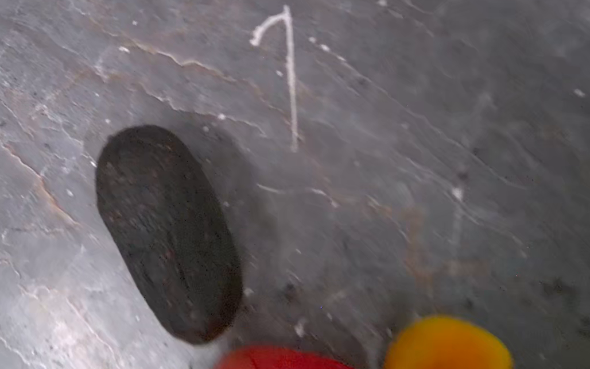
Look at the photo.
Q: Estimate how far pixel (145,73) lies from pixel (258,366) in the physical scene.
a) 28.3 centimeters
b) 14.1 centimeters
A: b
Q: Pixel (258,366) closer than pixel (246,148)?
a) Yes
b) No
A: a
Q: How far does pixel (212,11) lie from the point of view of this shot?
a) 9.4 centimeters
b) 19.7 centimeters
c) 13.6 centimeters
A: b
